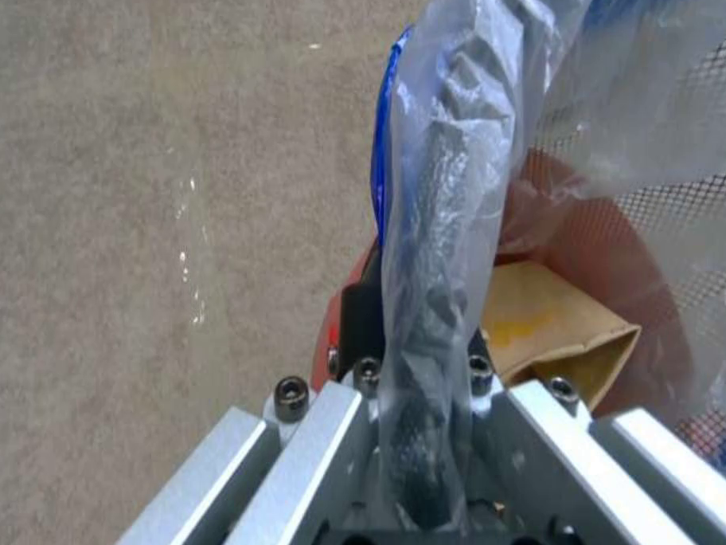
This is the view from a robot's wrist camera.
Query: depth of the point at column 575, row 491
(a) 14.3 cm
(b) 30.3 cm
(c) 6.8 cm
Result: (c)
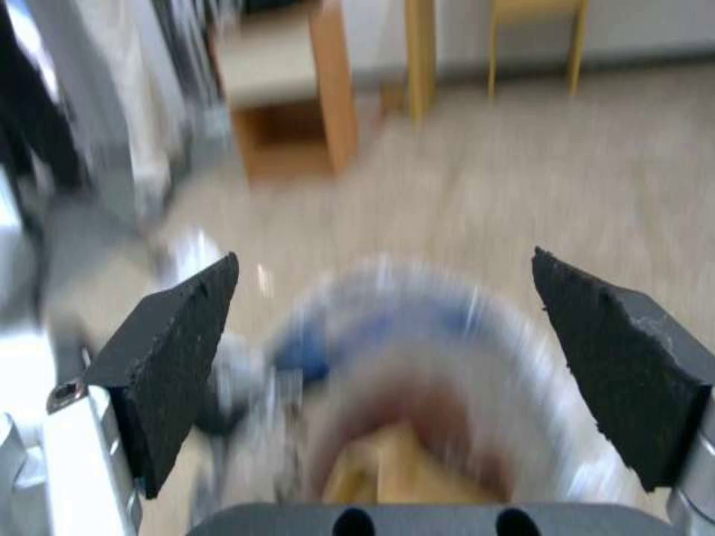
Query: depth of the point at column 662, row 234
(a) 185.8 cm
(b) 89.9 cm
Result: (b)
